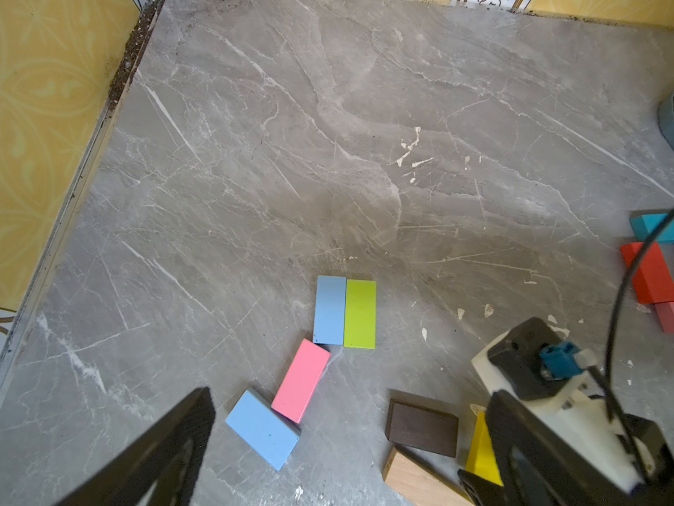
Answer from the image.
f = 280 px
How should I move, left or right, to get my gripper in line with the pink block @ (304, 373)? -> left
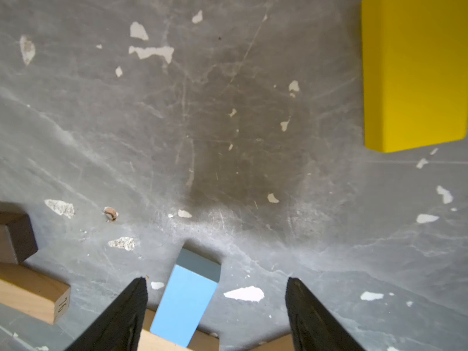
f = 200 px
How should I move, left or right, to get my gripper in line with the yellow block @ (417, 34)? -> right
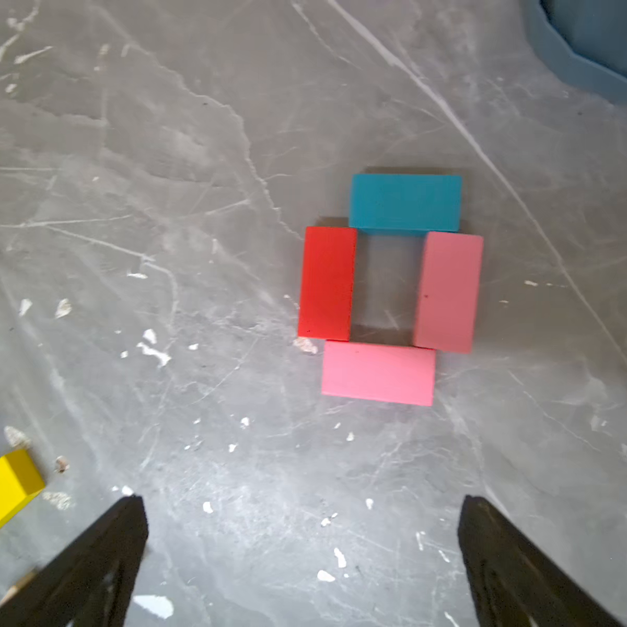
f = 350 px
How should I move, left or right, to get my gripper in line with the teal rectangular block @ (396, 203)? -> right
